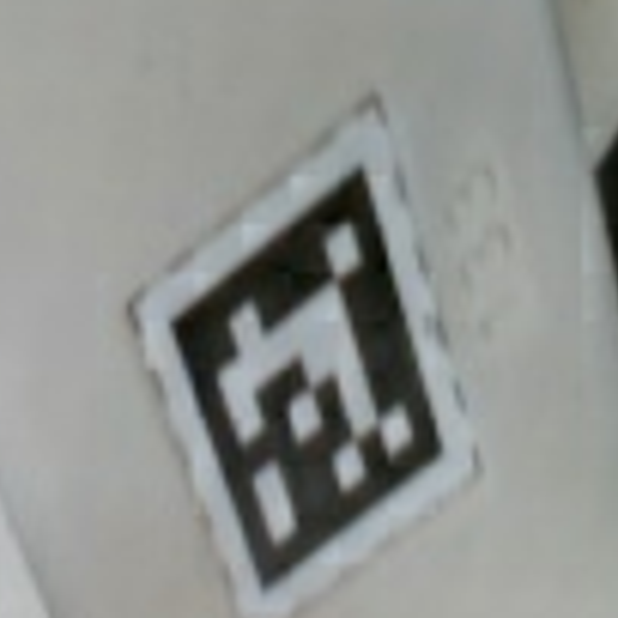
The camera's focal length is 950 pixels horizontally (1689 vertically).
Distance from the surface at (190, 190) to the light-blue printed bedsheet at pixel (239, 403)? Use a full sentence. No light-blue printed bedsheet in view, so I can't say.
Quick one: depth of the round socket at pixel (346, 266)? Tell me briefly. I can't see the round socket here.
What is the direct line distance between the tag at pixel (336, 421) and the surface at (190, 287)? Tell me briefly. Around 16 millimeters, point to point.
